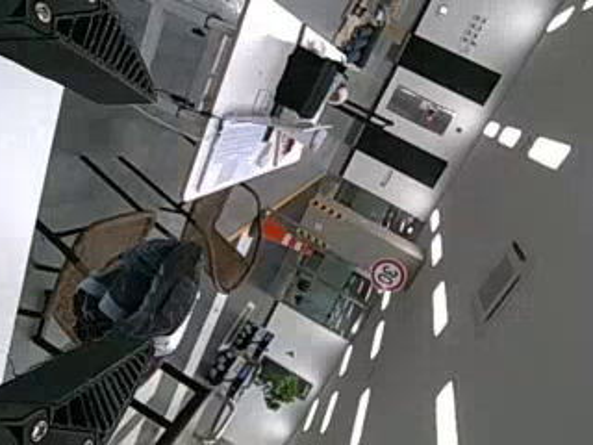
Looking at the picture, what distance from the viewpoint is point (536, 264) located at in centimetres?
353.6

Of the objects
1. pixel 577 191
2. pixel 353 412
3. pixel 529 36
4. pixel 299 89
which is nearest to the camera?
pixel 299 89

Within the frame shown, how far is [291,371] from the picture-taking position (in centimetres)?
1005.2

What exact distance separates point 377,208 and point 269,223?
18.824ft

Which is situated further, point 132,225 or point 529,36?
point 529,36

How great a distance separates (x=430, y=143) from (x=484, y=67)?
204.9 centimetres

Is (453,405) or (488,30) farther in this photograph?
(488,30)

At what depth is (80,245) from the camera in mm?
1271

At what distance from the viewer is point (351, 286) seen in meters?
10.45

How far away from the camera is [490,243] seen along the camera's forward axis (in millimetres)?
4963

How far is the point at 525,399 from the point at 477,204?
4311 mm

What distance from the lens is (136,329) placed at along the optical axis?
204mm

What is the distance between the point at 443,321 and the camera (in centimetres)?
508.6

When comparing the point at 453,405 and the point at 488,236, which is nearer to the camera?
the point at 453,405

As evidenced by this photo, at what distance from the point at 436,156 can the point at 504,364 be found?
7.37 m

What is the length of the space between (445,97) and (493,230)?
5.47 metres

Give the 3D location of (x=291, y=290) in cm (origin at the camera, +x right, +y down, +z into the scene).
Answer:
(-11.7, 182.4, 1083.8)

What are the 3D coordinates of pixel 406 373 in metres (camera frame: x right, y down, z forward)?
(1.482, 2.030, 5.344)

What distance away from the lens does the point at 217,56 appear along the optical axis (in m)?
2.17

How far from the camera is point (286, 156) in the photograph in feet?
6.37

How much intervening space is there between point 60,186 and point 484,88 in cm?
967.4

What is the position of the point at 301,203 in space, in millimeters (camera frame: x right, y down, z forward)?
(96, -383, 7895)

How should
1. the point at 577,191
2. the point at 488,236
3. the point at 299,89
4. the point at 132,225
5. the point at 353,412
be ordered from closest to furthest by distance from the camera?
the point at 299,89 → the point at 132,225 → the point at 577,191 → the point at 488,236 → the point at 353,412
